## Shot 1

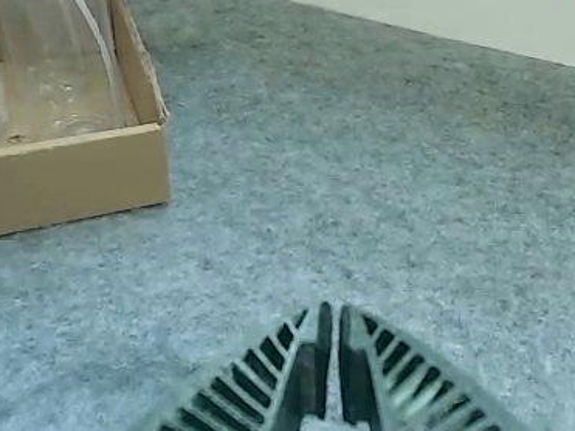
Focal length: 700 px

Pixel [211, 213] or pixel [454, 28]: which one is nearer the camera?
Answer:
Should be pixel [211, 213].
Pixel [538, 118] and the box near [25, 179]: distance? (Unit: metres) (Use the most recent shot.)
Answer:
Roughly 0.259 m.
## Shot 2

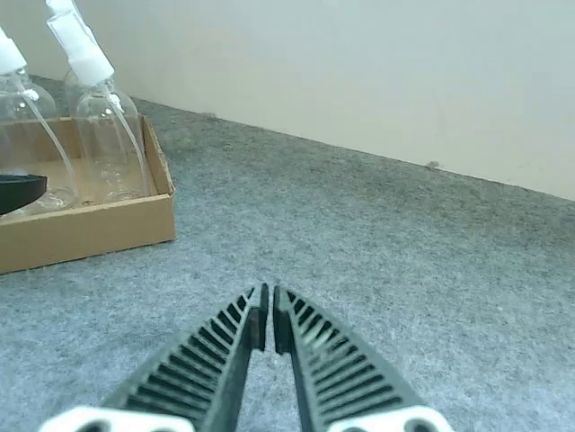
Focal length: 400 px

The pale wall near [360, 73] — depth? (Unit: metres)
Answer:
Maybe 0.419 m.
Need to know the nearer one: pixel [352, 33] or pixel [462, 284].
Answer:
Pixel [462, 284] is closer.
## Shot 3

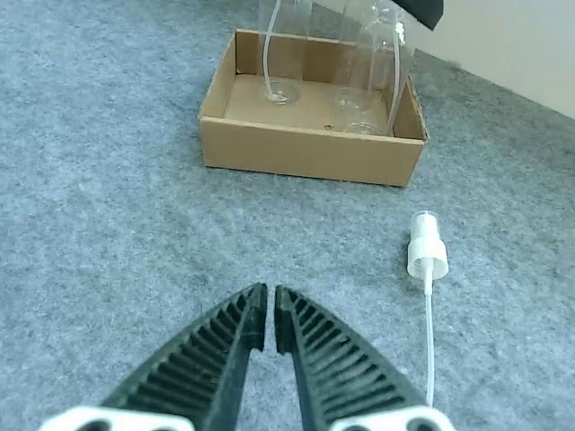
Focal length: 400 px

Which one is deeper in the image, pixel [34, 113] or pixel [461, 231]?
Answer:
I'd go with pixel [34, 113].
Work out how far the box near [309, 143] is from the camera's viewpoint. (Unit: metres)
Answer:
Somewhere near 0.276 m.
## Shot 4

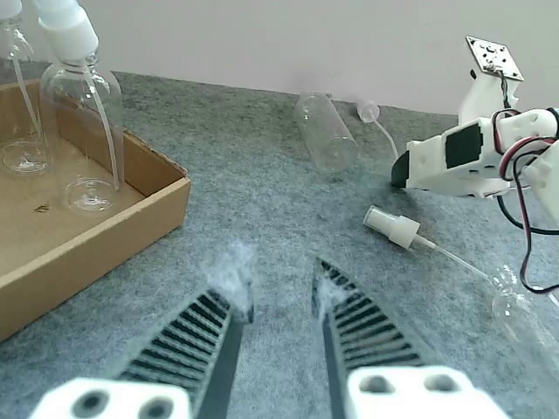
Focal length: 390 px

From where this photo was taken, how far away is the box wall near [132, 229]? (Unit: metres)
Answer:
Around 0.224 m.
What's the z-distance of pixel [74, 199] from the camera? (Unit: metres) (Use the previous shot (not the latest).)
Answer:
Roughly 0.264 m.
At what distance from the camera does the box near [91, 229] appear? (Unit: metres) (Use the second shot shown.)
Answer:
The depth is 0.275 m.
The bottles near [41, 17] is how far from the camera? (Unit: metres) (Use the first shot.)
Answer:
The camera is 0.300 m from the bottles near [41, 17].
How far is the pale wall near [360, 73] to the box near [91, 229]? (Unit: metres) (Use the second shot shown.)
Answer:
Straight line: 0.294 m.
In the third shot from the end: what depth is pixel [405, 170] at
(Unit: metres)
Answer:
I'd estimate 0.433 m.
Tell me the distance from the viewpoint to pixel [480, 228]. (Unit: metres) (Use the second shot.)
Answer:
That's 0.363 m.
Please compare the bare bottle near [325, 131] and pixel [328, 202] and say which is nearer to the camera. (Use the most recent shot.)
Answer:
Closer: pixel [328, 202]
